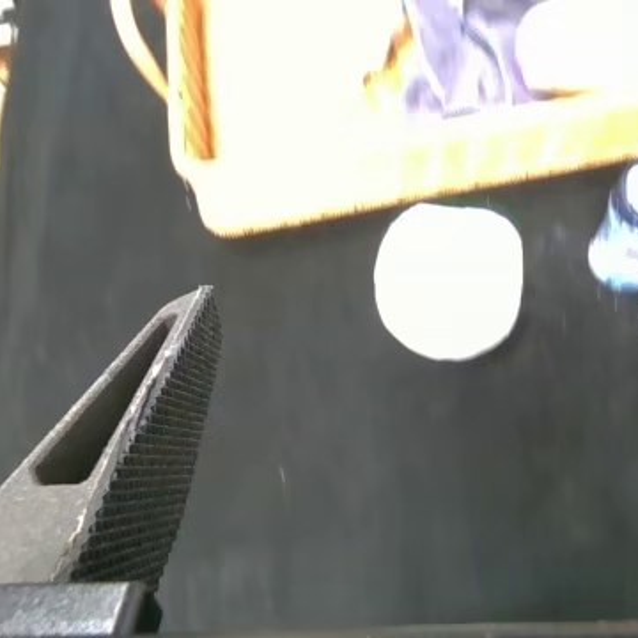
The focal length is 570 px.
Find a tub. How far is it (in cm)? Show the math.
Location: (447, 280)
Opposite edges: (449, 206), (449, 360)
Apparent size = 360 - 206 = 154 px
Physical size ~ 10.9 cm
Distance from the camera = focal length * physical size / apparent size = 570 * 10.9 / 154 = 40.3 cm
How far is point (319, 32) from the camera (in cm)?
55.3
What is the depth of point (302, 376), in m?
0.391
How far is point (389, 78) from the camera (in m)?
0.520
